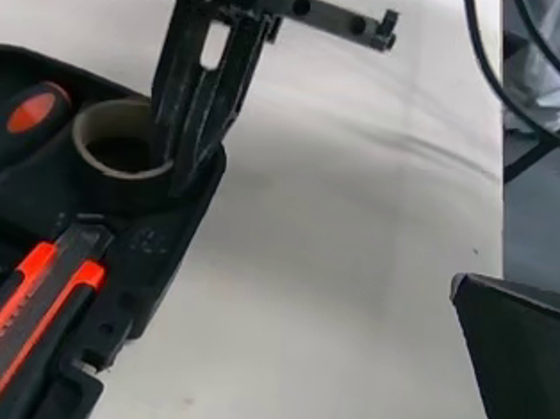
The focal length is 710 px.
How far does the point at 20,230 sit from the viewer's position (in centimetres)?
24.8

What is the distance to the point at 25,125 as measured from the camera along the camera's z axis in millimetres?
281

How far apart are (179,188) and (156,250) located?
28 mm

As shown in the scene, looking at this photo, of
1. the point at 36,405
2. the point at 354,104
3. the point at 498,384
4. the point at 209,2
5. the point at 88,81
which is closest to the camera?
the point at 498,384

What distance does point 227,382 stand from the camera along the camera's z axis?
243 mm

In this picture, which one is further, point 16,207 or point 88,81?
point 88,81

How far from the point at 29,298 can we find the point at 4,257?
0.03 metres

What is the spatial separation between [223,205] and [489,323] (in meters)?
0.21

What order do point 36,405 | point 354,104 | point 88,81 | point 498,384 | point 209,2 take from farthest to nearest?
point 354,104
point 88,81
point 209,2
point 36,405
point 498,384

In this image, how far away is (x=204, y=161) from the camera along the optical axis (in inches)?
10.90

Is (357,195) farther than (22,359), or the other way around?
(357,195)

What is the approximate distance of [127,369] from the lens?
235mm

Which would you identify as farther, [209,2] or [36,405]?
[209,2]

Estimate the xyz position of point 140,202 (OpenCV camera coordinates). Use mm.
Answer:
(-54, -3, 266)

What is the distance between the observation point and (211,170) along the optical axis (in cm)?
28.5

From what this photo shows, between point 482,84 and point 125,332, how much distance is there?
0.29m

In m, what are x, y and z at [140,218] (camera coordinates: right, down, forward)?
(-0.054, 0.003, 0.267)

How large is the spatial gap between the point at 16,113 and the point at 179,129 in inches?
2.89

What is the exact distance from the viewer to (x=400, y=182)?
35.4cm

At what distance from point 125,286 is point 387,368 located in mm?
102

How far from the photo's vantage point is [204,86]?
262 mm

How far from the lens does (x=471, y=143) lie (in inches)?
15.49

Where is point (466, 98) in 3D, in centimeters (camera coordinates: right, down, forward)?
(10.3, -6.2, 42.5)
